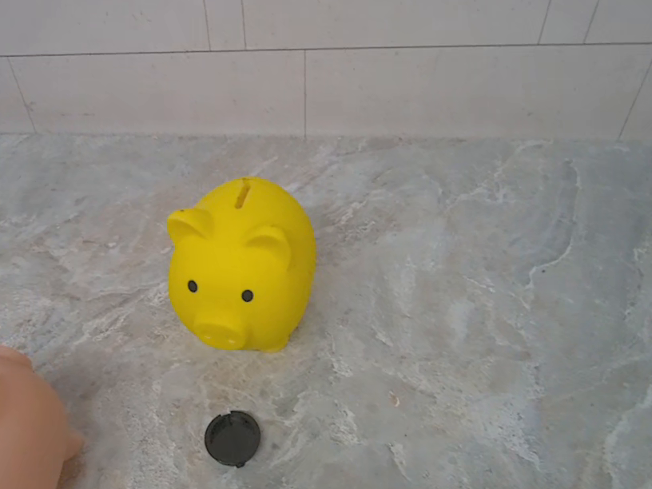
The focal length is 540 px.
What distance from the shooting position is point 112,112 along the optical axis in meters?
0.610

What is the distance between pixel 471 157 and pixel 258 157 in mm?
208

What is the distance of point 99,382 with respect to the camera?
1.223 feet

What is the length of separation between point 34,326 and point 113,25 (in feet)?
0.979

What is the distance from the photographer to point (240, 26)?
0.548 metres

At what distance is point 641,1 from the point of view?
21.25 inches

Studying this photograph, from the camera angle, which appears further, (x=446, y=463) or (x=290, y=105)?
(x=290, y=105)

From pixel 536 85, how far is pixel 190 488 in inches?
18.64

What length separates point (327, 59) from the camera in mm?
568

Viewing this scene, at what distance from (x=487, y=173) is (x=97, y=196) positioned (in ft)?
1.239

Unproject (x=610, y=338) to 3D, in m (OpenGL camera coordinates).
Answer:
(0.196, -0.066, -0.411)

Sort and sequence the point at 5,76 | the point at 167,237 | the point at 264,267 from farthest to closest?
the point at 5,76 > the point at 167,237 > the point at 264,267

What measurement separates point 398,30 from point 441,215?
0.551ft

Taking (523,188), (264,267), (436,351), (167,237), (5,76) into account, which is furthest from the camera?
(5,76)

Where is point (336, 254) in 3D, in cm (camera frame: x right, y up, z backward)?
(0.5, -1.2, -47.1)

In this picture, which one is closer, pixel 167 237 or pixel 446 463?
pixel 446 463

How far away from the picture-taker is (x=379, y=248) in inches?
18.71

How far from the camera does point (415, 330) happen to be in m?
0.412

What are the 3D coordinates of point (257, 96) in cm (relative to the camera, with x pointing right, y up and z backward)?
(-7.8, 13.8, -59.0)

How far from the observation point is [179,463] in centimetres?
32.7

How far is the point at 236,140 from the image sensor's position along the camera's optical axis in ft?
1.919

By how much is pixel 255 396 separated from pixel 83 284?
0.194 meters

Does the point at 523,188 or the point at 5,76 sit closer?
the point at 523,188
